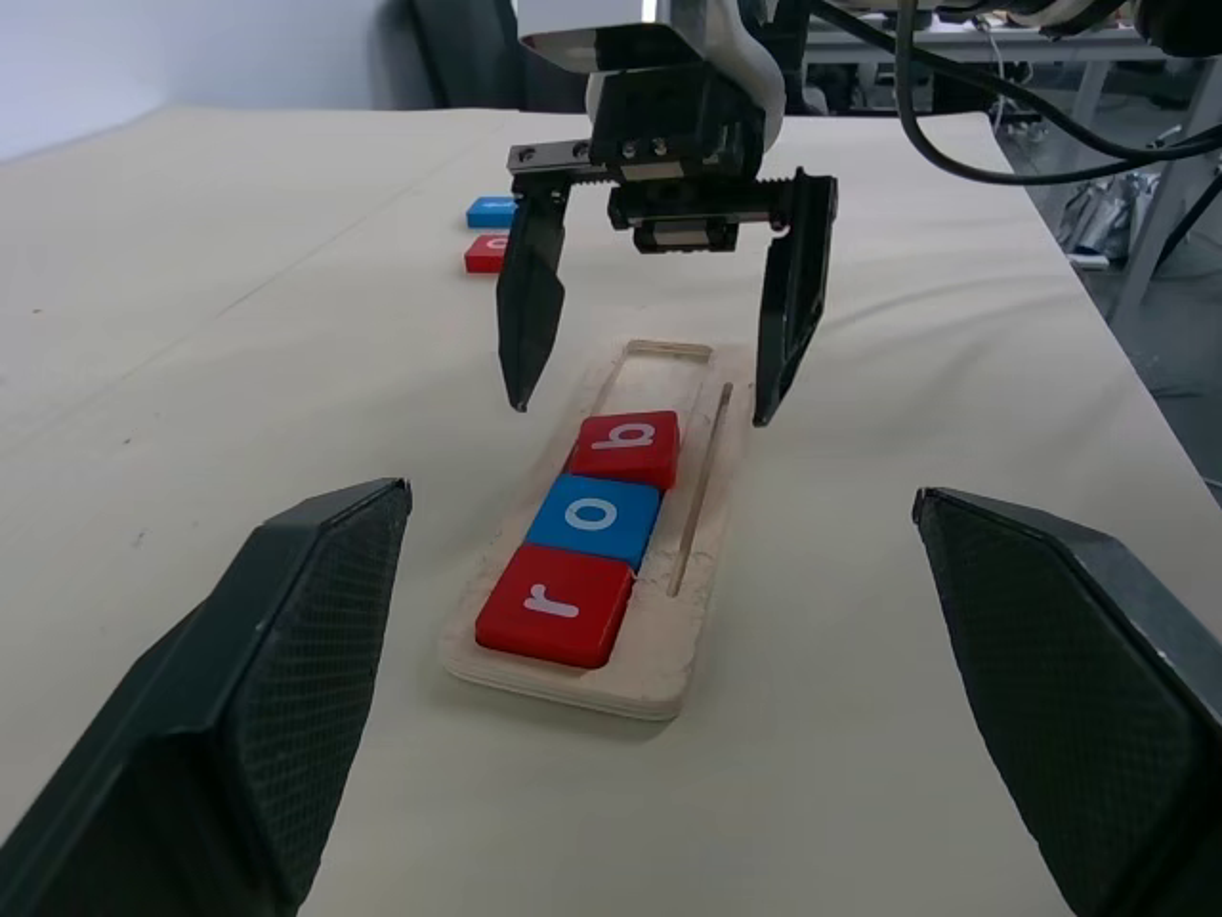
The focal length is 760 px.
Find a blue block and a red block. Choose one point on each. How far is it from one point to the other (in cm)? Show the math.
Blue block: pixel (587, 516), depth ≈ 19.7 cm
Red block: pixel (558, 602), depth ≈ 17.2 cm
Offset across the image ≈ 1.9 cm
Depth offset = 19.7 − 17.2 = 2.5 cm
Distance = √(offset across the image² + depth offset²) = √(1.9² + 2.5²) = 3.1 cm
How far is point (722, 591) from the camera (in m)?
0.19
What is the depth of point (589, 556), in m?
0.18
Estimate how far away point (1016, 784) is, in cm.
7.8
